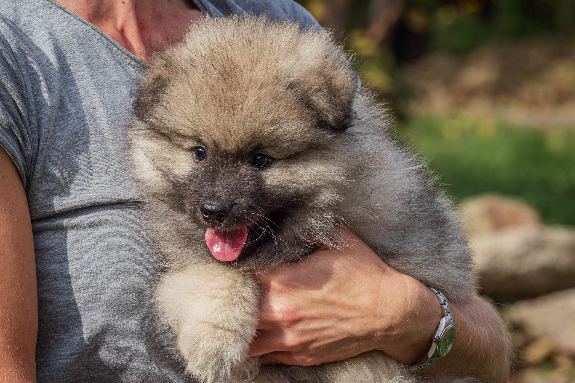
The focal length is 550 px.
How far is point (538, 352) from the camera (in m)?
4.68
